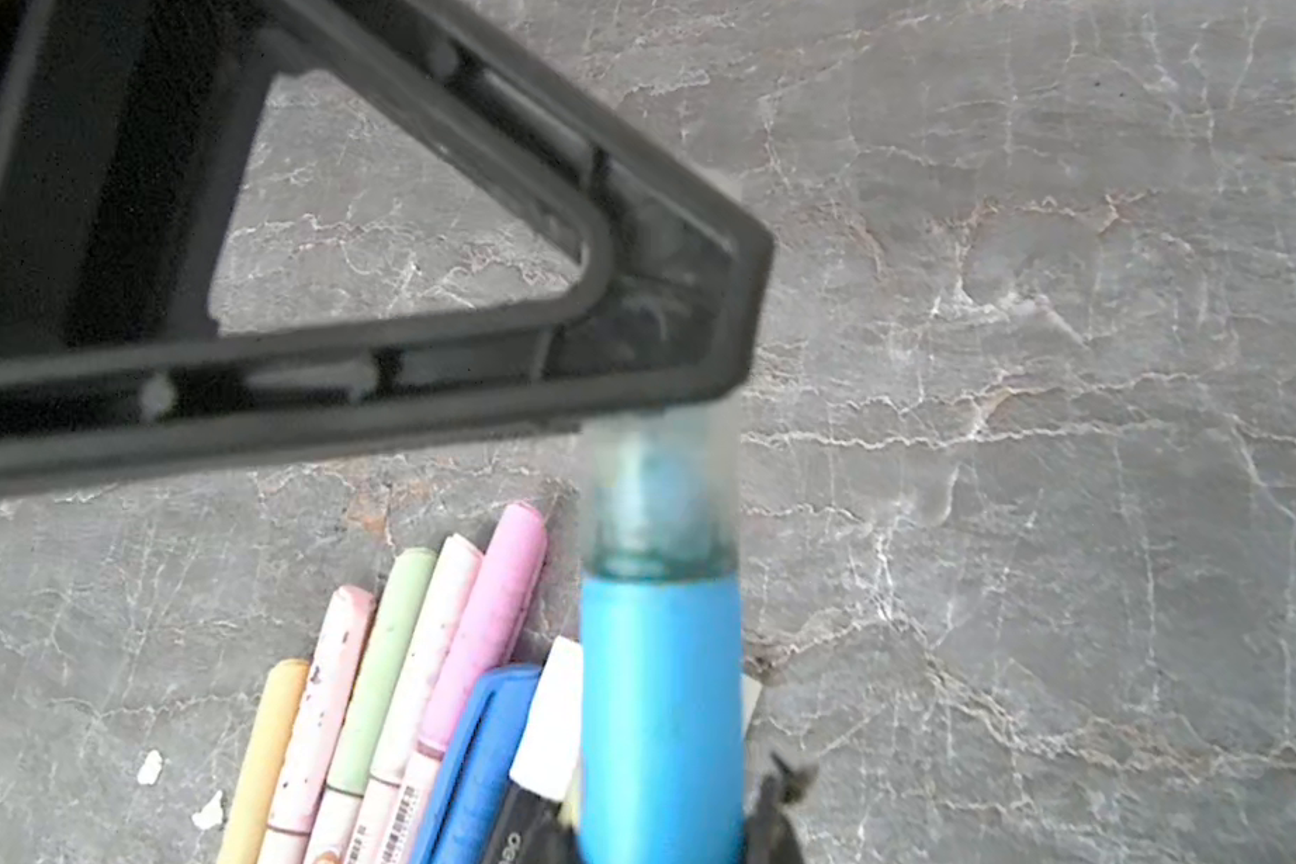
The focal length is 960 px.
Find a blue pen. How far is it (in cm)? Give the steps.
Pixel: (659, 594)
Edges: (580, 811), (742, 812)
Apparent size = √((742 - 580)² + (812 - 811)²) = 162 px
Physical size ≈ 1.4 cm
Depth = focal length · physical size / apparent size = 960 · 1.4 / 162 = 8.3 cm
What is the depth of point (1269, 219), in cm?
21.2
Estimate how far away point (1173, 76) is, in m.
0.237
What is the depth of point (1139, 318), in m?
0.216
